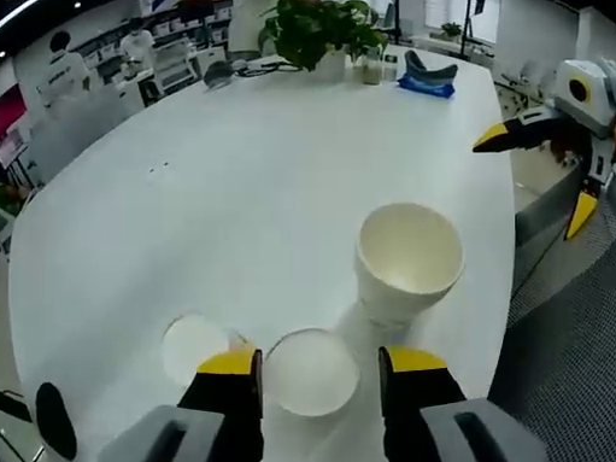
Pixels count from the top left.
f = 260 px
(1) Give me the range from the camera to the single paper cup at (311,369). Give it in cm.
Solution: 10.4
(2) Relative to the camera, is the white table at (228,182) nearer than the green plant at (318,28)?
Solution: Yep
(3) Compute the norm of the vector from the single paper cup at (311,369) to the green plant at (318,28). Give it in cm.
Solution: 73.4
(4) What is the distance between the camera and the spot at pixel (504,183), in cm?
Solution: 33.9
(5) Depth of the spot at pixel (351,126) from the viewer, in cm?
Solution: 47.7
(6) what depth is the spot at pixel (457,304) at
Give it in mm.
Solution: 221
